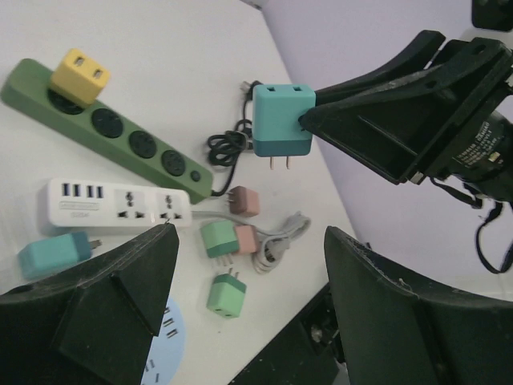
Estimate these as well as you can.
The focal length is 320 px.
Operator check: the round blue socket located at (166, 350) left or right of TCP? Left.
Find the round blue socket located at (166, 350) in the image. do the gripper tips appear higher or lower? Higher.
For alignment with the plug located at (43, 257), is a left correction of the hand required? Yes.
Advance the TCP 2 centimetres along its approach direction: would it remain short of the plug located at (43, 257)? Yes.
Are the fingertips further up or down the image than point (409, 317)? Up.
